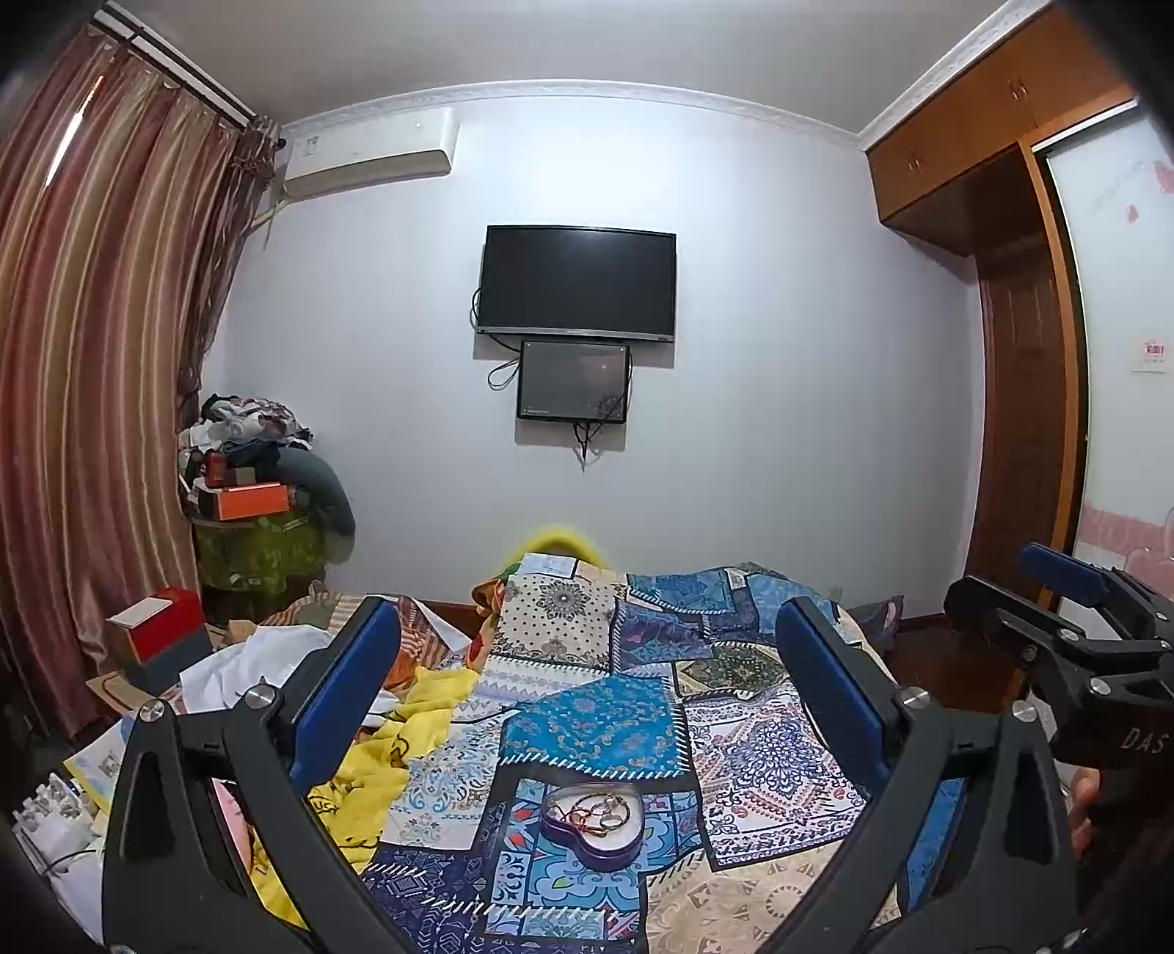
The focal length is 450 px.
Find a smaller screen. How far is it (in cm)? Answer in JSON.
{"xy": [576, 381], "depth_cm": 161.7}
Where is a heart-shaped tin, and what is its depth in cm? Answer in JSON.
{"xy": [594, 823], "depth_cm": 32.6}
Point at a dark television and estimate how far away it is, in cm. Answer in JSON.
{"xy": [576, 282], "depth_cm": 158.6}
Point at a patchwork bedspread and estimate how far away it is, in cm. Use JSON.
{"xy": [764, 740], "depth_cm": 41.5}
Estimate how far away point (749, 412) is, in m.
1.718
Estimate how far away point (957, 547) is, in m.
1.814
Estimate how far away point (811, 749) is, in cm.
40.0
